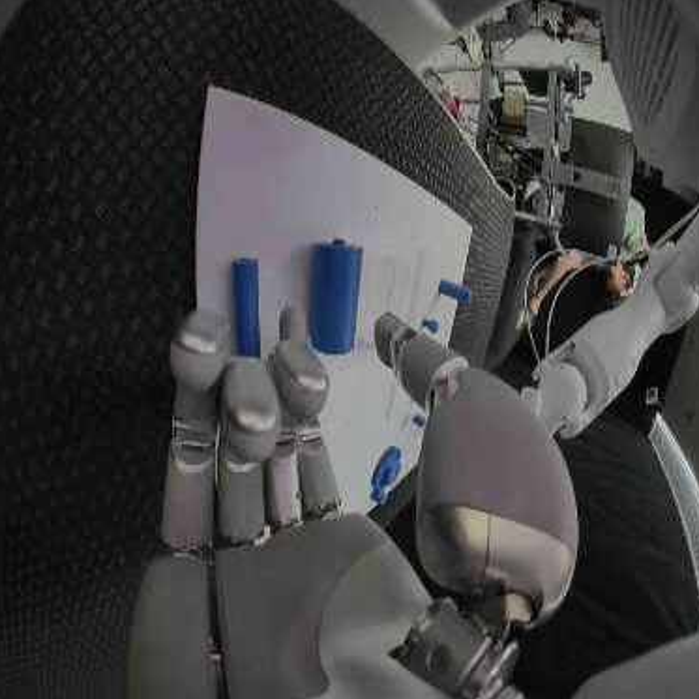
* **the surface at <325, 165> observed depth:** 15.3 cm
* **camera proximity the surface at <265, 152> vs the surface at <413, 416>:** The surface at <265, 152>
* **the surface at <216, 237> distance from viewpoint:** 11.8 cm
